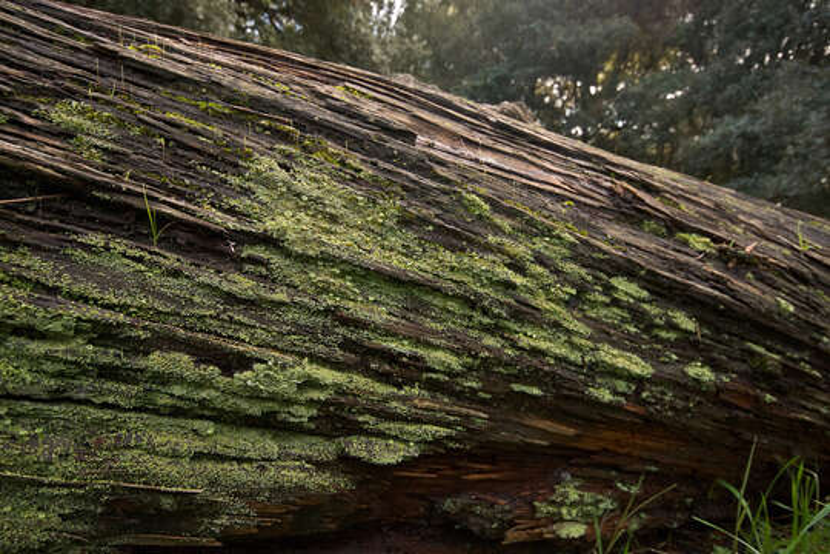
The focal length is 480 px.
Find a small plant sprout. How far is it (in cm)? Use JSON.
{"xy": [152, 220], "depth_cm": 44.3}
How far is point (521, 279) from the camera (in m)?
0.555
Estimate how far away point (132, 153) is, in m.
0.465
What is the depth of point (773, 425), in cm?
63.5
